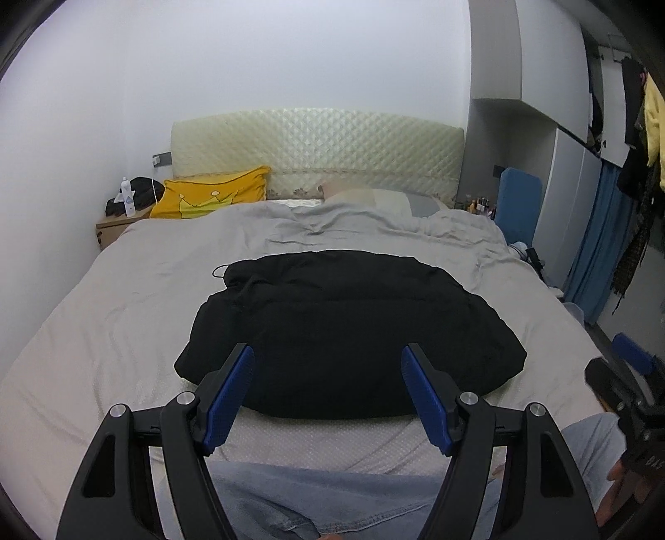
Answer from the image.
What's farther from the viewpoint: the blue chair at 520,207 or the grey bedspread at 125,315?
the blue chair
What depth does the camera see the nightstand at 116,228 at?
approximately 103.6 centimetres
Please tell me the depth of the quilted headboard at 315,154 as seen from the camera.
approximately 127.5 centimetres
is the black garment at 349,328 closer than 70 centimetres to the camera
yes
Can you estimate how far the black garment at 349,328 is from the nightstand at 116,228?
approximately 142.8 centimetres
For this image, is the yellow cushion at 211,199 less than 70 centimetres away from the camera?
no
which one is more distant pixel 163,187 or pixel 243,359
pixel 163,187
